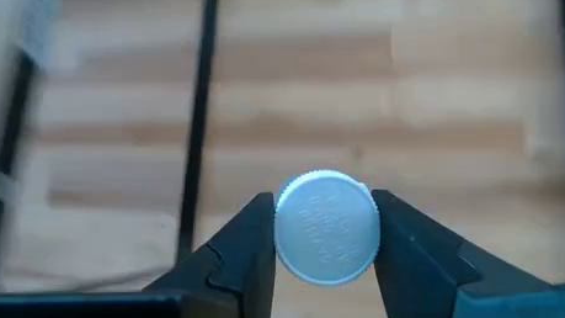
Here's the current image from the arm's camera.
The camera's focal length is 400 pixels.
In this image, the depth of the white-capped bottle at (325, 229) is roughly 0.095 m.
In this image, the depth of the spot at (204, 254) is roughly 0.071 m.
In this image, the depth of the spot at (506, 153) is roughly 0.231 m.
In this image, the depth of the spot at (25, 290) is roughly 0.267 m.
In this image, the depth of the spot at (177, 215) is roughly 0.259 m.
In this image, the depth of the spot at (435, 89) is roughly 0.246 m.
